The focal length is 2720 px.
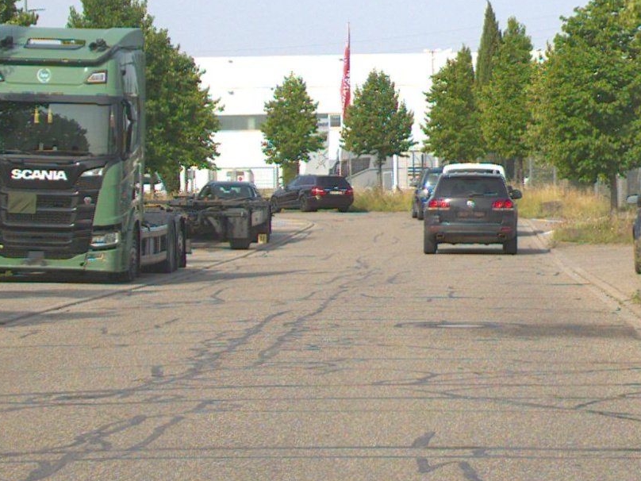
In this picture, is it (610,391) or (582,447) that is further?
(610,391)

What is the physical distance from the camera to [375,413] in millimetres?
15869

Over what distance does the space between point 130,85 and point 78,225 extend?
220 centimetres

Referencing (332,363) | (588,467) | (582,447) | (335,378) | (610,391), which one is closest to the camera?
(588,467)

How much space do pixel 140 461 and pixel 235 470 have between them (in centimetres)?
73

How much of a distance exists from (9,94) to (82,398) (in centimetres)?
2325

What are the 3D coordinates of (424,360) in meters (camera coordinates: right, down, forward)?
(0.78, 0.89, 20.38)

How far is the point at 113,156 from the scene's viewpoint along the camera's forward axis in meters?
40.3

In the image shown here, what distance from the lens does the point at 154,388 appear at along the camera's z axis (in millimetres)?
18034

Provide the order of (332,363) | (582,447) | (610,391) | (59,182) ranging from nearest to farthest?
(582,447)
(610,391)
(332,363)
(59,182)

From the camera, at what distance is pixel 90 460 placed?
13745mm

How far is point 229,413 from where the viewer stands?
52.2ft

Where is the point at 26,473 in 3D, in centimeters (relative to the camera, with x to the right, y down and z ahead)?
(-139, 110, 1304)

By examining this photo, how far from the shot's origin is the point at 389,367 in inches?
763

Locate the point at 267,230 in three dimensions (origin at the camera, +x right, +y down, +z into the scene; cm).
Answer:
(-120, -23, 6160)

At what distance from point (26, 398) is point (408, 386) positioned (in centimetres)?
247

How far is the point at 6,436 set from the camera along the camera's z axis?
15.1 metres

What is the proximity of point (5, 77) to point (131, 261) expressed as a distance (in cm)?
329

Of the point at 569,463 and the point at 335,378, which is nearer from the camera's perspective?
the point at 569,463

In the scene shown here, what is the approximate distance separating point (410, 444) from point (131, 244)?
26.4m

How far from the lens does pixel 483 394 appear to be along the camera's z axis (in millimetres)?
17163

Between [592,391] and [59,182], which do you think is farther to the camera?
[59,182]

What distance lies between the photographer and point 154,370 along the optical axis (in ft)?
64.6
